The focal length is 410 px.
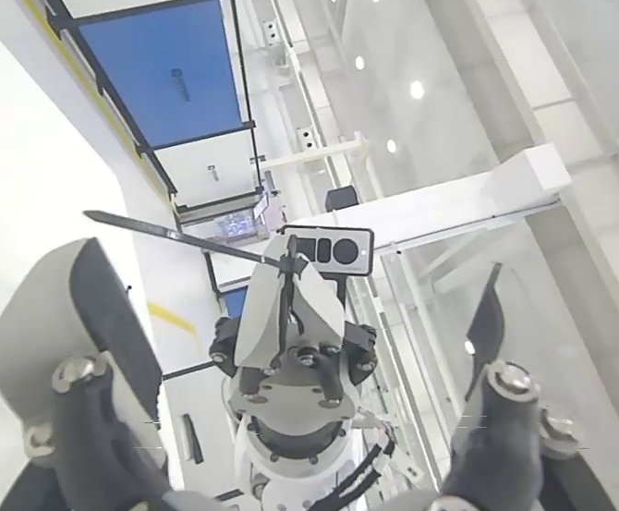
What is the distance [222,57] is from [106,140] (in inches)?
31.30

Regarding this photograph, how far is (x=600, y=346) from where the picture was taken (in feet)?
10.71

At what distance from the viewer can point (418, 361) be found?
16.741ft

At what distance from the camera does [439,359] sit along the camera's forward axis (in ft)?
16.04

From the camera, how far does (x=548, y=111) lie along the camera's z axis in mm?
3118

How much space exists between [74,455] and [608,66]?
12.649 feet

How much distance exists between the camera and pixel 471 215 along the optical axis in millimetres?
3185

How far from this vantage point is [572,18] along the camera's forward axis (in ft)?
10.08

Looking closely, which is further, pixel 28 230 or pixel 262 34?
pixel 262 34

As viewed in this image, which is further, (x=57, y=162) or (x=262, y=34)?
(x=262, y=34)

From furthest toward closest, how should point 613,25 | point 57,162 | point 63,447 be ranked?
point 613,25
point 57,162
point 63,447

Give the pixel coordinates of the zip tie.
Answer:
(163,230)

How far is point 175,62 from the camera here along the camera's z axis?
6.712 feet

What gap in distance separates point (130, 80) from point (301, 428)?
7.560ft

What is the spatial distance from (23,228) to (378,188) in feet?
16.17

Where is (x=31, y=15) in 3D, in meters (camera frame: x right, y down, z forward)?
(-1.162, -1.008, 1.604)

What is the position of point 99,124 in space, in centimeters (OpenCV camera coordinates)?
(-115.6, -72.7, 215.5)

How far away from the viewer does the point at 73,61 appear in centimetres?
191.0
